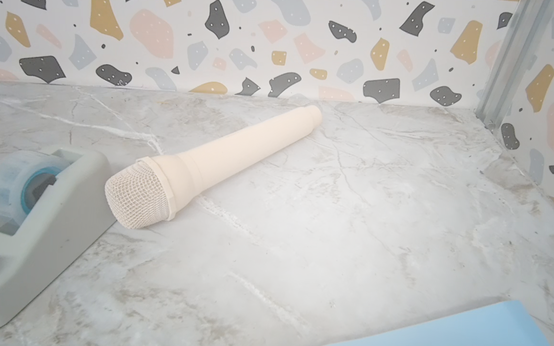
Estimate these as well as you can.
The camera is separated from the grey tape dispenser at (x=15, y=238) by 21.1 cm.
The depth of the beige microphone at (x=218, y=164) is 28.3 cm.
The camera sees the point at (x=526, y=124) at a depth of 41.8 cm.
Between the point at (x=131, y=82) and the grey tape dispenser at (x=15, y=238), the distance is 34.0 cm.
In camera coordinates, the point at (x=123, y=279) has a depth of 22.7 cm.
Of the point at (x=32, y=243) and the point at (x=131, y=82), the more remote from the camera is the point at (x=131, y=82).
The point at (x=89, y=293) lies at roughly 21.9 cm from the camera.
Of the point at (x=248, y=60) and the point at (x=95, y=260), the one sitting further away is the point at (x=248, y=60).
